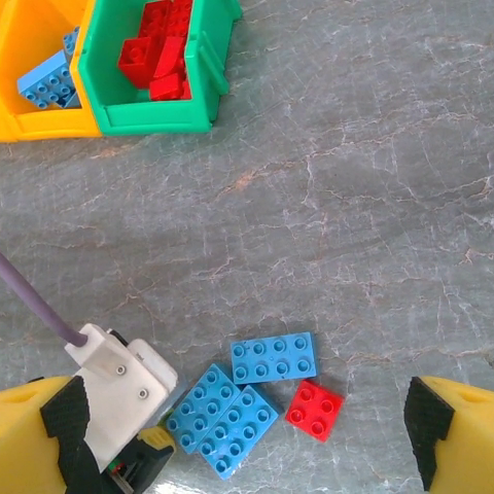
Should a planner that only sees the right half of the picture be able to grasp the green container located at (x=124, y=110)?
no
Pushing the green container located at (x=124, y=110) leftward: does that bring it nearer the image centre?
no
